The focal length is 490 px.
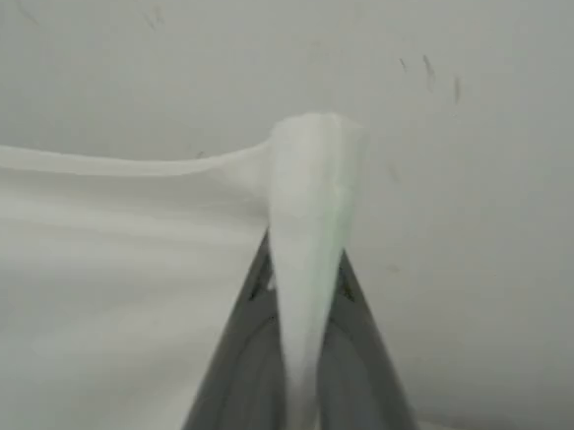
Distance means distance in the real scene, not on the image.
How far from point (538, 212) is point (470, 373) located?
178 millimetres

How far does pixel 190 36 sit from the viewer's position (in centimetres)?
30.5

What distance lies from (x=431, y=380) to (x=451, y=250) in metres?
0.152

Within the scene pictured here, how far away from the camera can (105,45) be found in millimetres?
321

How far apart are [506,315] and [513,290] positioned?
1.05 inches

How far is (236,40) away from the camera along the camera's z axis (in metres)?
0.300

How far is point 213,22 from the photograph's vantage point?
0.976 ft

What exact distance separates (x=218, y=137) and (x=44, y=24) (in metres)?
0.142

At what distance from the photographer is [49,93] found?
0.356 m

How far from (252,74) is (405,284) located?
0.200 m

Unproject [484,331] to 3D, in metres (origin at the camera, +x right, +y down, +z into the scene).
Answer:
(0.158, 0.093, 0.391)

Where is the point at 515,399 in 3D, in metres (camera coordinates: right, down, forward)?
(0.199, 0.160, 0.429)

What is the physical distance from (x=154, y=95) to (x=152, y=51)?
31 mm

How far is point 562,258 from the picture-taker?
0.329 meters

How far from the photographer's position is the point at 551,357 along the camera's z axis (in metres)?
0.389

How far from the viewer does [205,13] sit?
29.6cm

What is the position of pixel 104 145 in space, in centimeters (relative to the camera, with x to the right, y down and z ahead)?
(-14.0, -5.4, 37.4)

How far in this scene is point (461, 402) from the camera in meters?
0.446
